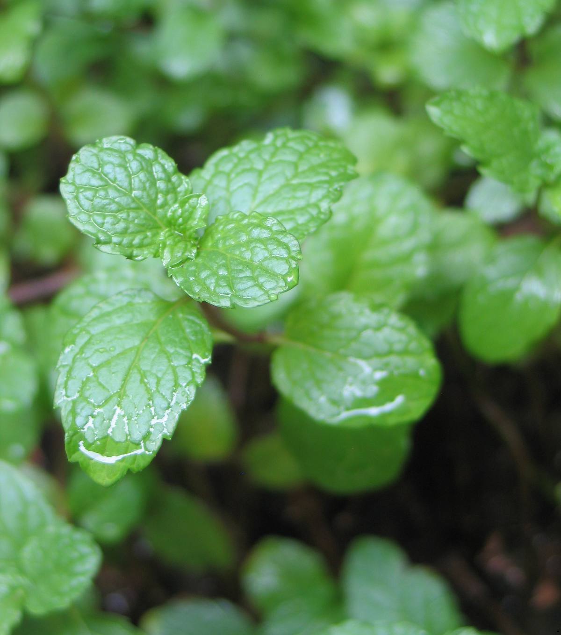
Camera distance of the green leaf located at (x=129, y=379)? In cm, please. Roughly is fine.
18cm
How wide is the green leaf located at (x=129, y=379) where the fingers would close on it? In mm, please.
25mm
